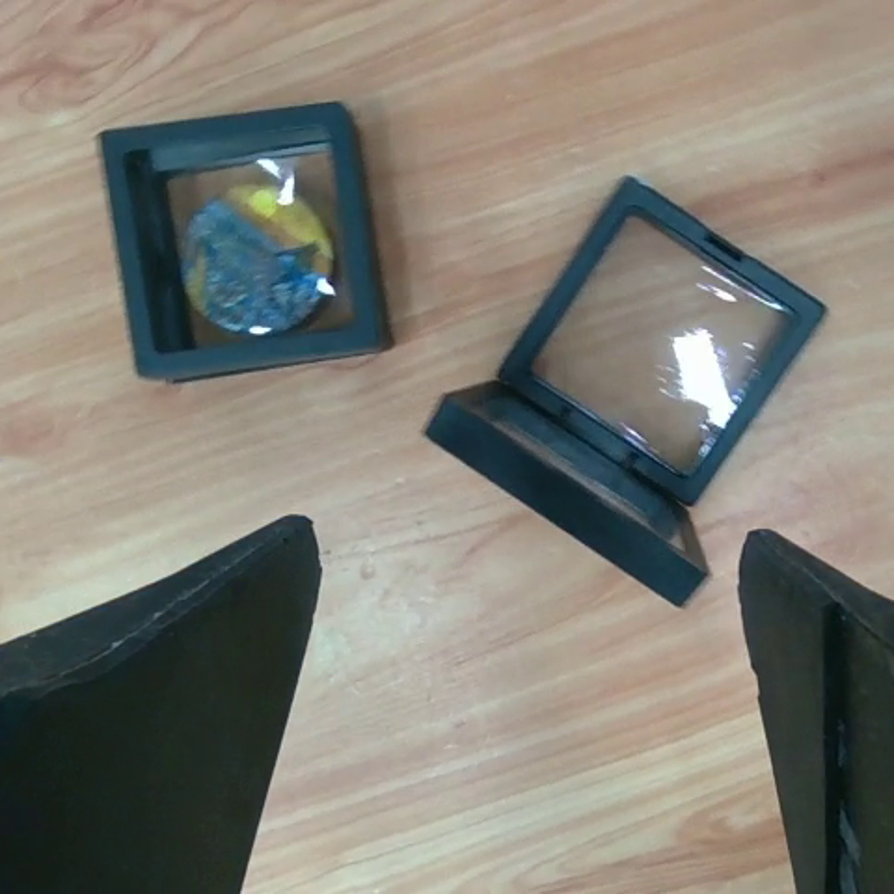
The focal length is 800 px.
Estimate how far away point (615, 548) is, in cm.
17.0
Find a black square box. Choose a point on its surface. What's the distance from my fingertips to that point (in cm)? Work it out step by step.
Where the fingertips would meet: pixel (524, 539), depth ≈ 14.9 cm
Black square box: pixel (270, 153), depth ≈ 22.7 cm
Forward = object depth - fingertip depth = 22.7 - 14.9 = 7.8 cm
Right of the fingertips ≈ -7.5 cm
Down from the fingertips ≈ -10.0 cm
Total distance = sqrt(forward^2 + right^2 + down^2) = sqrt(7.8^2 + (-7.5)^2 + (-10.0)^2) = 14.7 cm
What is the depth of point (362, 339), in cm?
22.2
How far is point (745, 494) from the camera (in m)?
0.240
